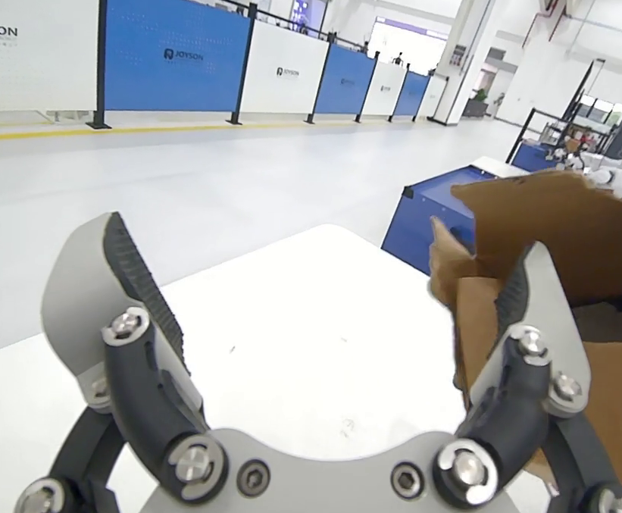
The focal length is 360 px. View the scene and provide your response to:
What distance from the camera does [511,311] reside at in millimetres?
98

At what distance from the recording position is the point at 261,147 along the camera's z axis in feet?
10.819

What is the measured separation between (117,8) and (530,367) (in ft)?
10.289

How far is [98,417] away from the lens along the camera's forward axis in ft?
0.275

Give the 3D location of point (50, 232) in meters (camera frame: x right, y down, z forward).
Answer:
(-1.127, -0.104, 1.574)

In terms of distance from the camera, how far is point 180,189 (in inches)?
87.13

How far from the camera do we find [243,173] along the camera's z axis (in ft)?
8.715

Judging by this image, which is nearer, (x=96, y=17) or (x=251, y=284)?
(x=251, y=284)

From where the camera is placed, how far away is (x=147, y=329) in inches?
3.26

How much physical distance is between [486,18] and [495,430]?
22.425 ft

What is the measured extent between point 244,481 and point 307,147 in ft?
12.338

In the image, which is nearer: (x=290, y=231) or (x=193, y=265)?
(x=193, y=265)

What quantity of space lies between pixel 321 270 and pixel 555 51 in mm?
8379

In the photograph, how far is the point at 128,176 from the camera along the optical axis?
2.160 metres

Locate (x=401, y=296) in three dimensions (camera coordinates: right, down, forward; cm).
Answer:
(16.6, 7.3, 66.1)

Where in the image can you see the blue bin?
[431,212]

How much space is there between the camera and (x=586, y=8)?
19.492 ft

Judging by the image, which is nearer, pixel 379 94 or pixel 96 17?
pixel 96 17
